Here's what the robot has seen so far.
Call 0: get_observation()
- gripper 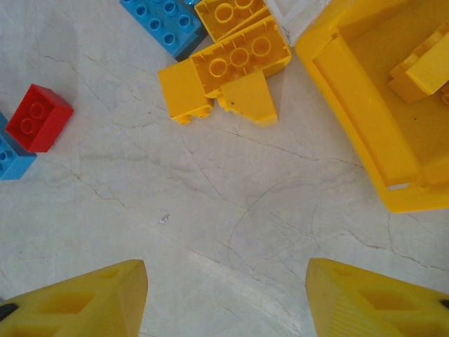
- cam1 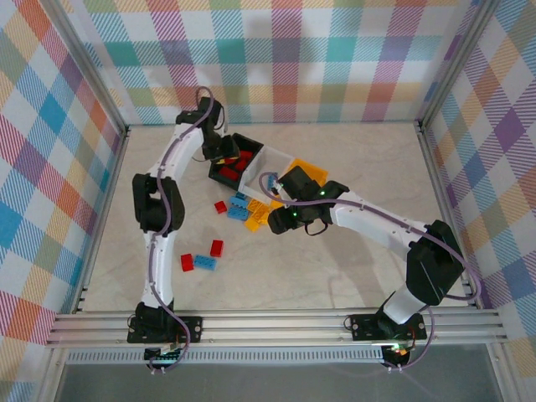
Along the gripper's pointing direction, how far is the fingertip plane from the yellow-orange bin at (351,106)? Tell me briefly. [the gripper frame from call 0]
About 9.4 cm.

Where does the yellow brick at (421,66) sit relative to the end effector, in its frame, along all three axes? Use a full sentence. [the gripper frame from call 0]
10.9 cm right, 5.7 cm up and 9.5 cm forward to get there.

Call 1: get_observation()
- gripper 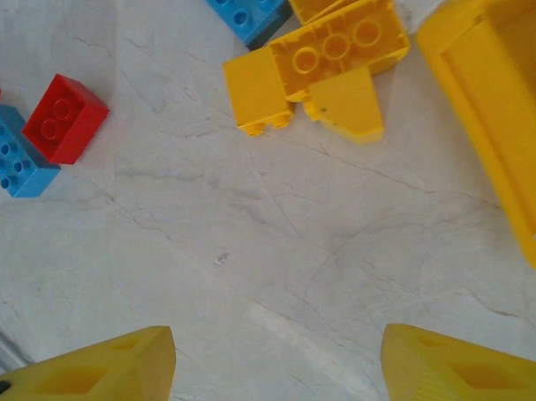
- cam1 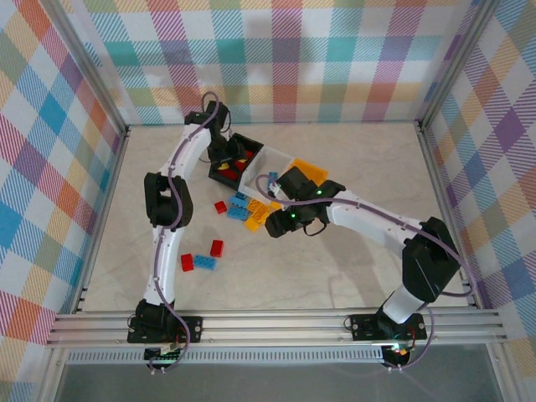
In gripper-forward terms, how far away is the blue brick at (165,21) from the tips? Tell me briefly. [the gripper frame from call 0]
Roughly 16.2 cm.

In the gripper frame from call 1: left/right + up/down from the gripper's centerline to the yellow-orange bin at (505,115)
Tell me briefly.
The move is 9.4 cm right and 4.6 cm up.

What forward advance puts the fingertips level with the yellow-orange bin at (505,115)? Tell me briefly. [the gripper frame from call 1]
It's 7.6 cm.

